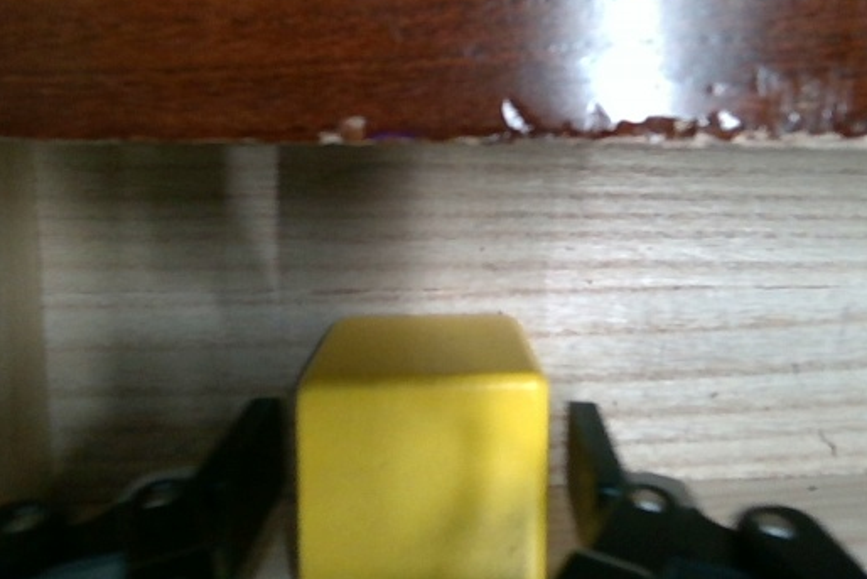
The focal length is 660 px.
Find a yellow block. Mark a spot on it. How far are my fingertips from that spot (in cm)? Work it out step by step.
Where the fingertips would meet: at (430, 431), depth ≈ 16.4 cm
Yellow block: at (422, 411), depth ≈ 12.6 cm
Forward = object depth - fingertip depth = 12.6 - 16.4 = -3.8 cm
Right of the fingertips ≈ 0.1 cm
Down from the fingertips ≈ -1.8 cm
Total distance = √(forward² + right² + down²) = √((-3.8)² + 0.1² + (-1.8)²) = 4.2 cm
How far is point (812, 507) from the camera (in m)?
0.169
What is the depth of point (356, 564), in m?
0.127
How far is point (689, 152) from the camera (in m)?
0.175
